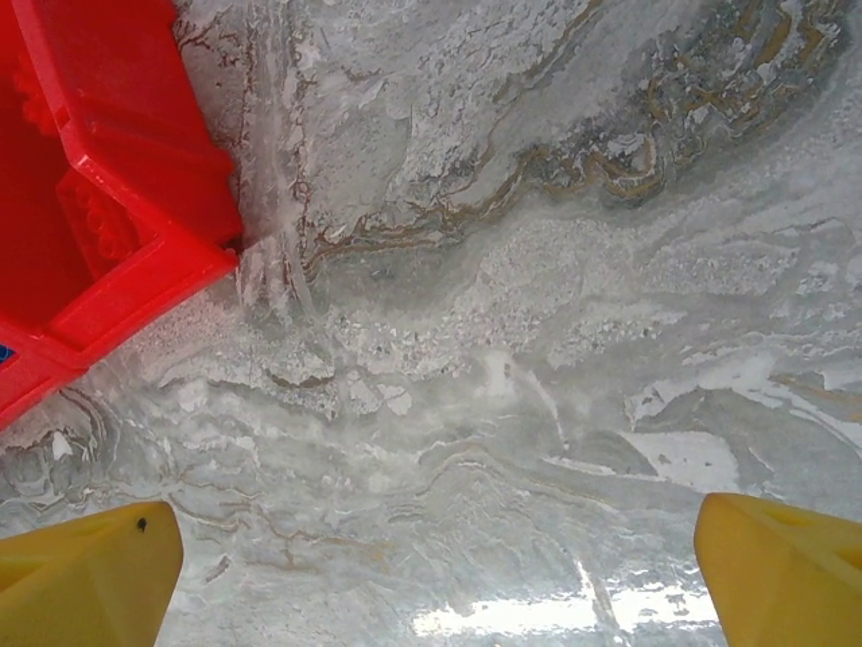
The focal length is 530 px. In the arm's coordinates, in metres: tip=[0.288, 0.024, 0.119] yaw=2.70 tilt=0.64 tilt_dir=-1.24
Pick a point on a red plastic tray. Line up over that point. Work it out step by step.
Red plastic tray: pixel (151, 225)
Where the gripper would land: (573, 421)
Error right in the picture ≈ -0.148 m
Error up in the picture ≈ 0.076 m
Picture right, in the arm's axes = (cos(yaw), sin(yaw)) = (cos(2.70), sin(2.70)) = (-0.904, 0.427)
Picture up, in the arm's axes = (-sin(yaw), cos(yaw)) = (-0.427, -0.904)
Move = error right * picture right + error up * picture up = -0.148 * (-0.904, 0.427) + 0.076 * (-0.427, -0.904) = (0.101, -0.132) m
Target = tip + move = (0.288, 0.024) + (0.101, -0.132) = (0.389, -0.108) m
Distance to move = sqrt(0.101^2 + (-0.132)^2) = 0.166 m
Lined up to begin with (within 0.02 m)? 0.166 >= 0.02, so no
